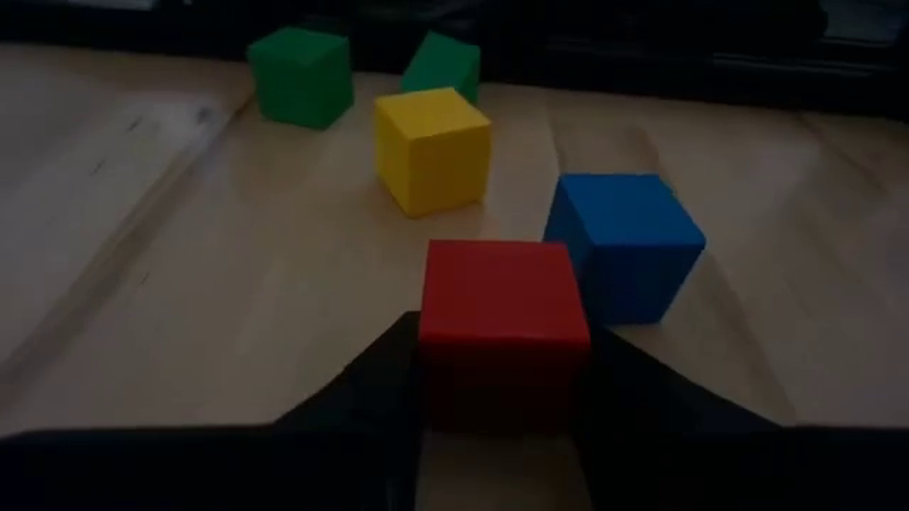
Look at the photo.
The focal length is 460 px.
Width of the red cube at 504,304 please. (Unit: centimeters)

3.0

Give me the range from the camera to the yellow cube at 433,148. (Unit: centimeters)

14.0

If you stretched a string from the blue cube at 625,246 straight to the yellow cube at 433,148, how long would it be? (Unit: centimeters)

6.8

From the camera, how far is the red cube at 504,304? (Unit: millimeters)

85

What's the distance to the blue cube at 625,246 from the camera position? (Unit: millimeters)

98

